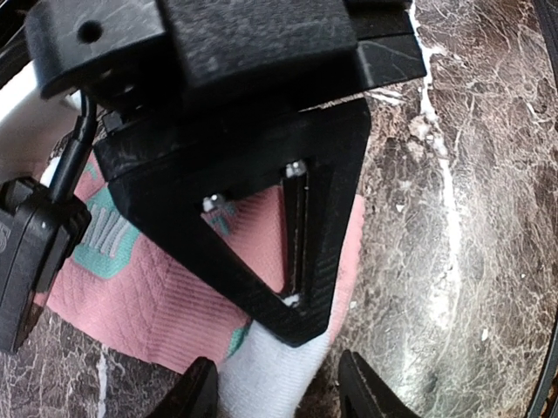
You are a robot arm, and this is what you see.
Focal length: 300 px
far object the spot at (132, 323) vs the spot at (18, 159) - the spot at (132, 323)
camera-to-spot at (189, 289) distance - 12 centimetres
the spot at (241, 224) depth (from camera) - 11 centimetres
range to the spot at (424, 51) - 15 centimetres
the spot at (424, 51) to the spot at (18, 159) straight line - 20 centimetres
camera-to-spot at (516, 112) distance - 13 centimetres
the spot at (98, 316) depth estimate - 12 centimetres
